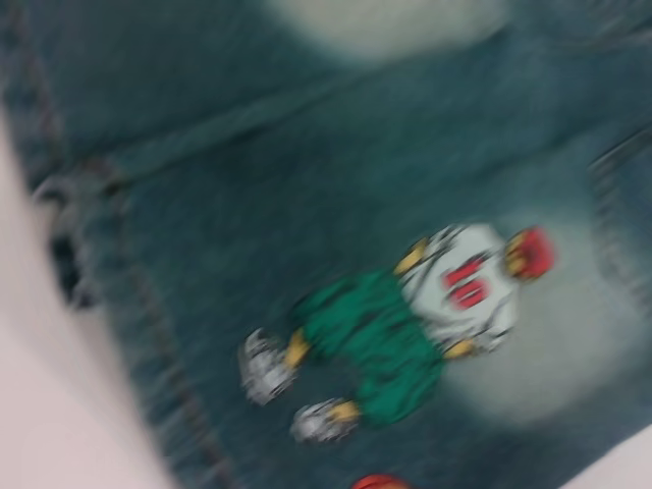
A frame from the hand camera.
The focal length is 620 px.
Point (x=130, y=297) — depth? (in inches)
8.3 in
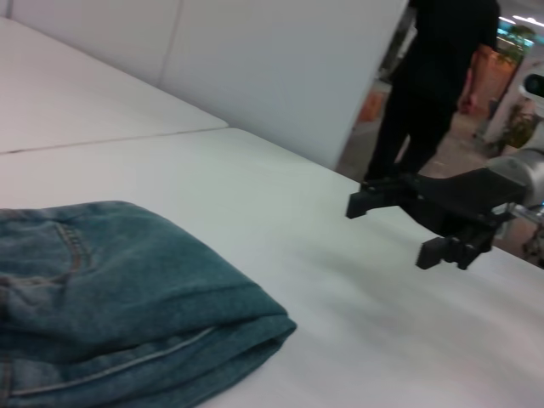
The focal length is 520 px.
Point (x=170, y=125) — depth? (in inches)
31.8 in
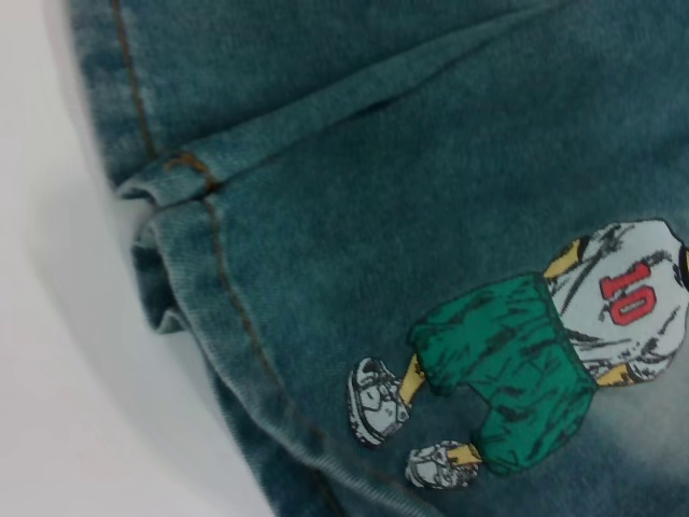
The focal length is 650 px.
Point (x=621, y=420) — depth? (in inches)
9.3 in
